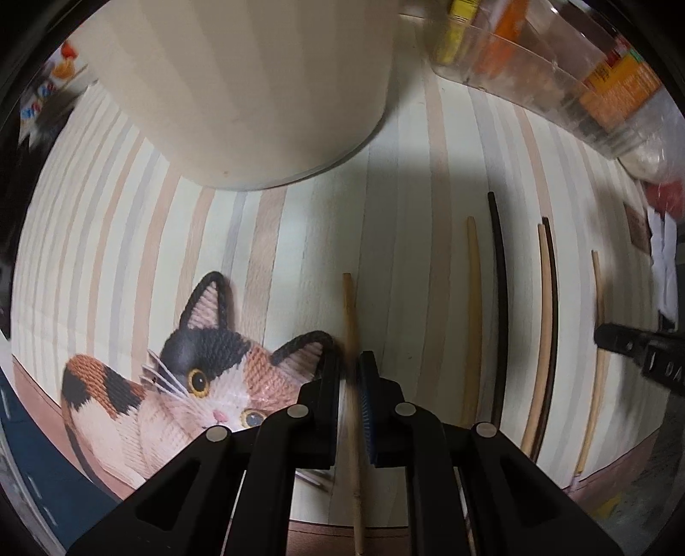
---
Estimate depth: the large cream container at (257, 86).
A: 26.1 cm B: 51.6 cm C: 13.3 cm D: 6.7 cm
D
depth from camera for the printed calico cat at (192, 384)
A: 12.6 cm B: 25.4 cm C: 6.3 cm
A
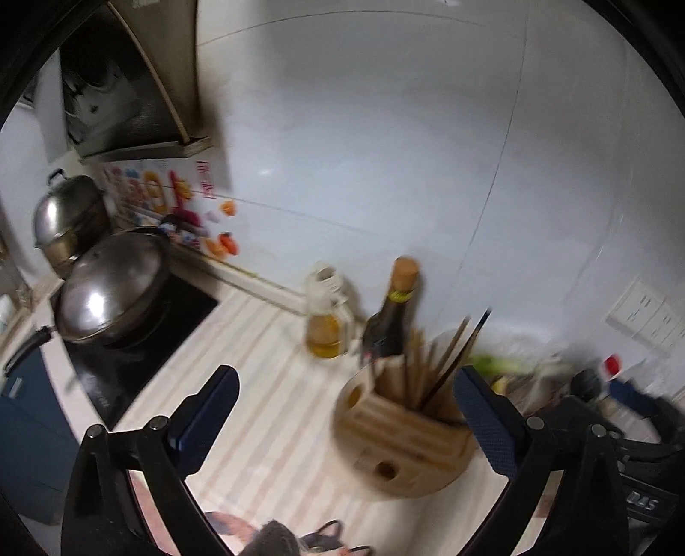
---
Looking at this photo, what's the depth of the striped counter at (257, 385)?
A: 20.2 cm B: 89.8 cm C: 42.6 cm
C
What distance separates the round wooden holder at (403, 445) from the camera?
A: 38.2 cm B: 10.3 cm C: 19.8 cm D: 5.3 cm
C
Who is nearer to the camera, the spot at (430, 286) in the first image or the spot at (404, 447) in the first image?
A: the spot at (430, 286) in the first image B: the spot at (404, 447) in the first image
B
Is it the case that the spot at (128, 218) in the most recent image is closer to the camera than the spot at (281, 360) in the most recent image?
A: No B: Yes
A
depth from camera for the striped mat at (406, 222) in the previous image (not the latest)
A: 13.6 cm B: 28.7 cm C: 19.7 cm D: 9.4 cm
A
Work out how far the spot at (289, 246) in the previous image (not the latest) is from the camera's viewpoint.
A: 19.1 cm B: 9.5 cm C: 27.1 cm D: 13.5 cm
D
